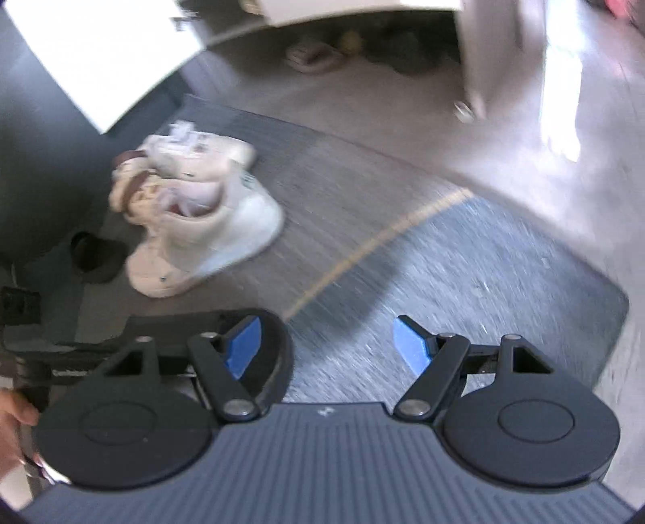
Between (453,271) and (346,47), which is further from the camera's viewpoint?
(346,47)

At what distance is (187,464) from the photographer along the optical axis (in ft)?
0.129

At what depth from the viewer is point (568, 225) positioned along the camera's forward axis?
9.96 inches

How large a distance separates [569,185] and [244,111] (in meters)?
0.673

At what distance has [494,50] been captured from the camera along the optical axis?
337 mm

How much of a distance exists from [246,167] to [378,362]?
1.217ft

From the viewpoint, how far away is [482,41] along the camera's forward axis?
0.294 meters

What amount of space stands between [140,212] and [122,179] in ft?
0.761

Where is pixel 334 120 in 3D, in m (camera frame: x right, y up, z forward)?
(0.011, 0.244, 0.486)

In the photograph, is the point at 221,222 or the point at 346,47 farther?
the point at 346,47

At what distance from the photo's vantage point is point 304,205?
0.396m

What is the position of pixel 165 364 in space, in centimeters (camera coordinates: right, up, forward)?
(-5.1, -3.3, 8.0)

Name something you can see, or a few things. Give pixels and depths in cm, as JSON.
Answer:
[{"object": "low shelf", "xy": [363, 8], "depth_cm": 33.6}, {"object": "caster", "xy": [464, 109], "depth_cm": 38.9}, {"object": "mat", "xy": [464, 278], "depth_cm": 26.7}]

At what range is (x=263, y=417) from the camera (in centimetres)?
5.6

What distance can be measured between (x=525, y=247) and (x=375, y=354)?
0.186 metres

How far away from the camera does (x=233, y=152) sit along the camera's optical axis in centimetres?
45.6

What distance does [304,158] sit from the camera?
448 millimetres

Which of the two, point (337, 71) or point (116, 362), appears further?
point (337, 71)
